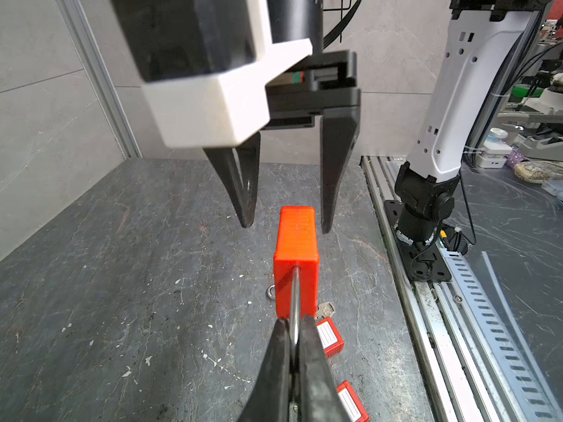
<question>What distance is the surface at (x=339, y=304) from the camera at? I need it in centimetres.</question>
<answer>37.0 cm</answer>
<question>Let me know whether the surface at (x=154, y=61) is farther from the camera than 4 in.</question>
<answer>no</answer>
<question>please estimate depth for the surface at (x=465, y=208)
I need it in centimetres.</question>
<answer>51.7 cm</answer>
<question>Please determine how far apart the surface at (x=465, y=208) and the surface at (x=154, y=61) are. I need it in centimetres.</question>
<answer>64.3 cm</answer>
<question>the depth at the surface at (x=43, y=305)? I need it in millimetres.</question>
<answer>395 mm</answer>
